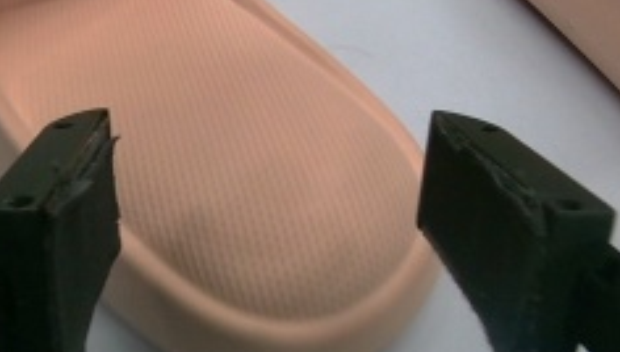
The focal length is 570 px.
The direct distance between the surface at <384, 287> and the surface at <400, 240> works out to 1.3 cm.
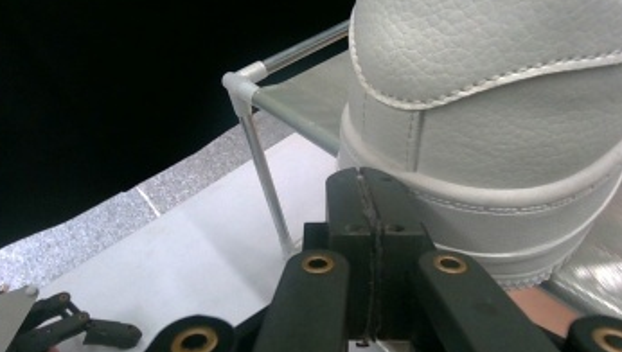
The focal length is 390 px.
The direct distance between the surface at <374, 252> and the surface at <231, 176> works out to 41.8 cm.
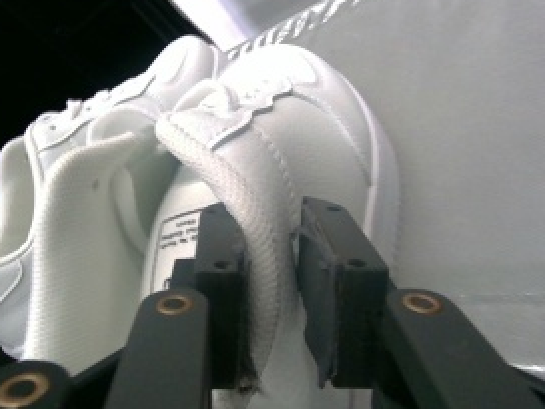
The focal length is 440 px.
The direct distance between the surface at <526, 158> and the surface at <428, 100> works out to 6.1 cm.
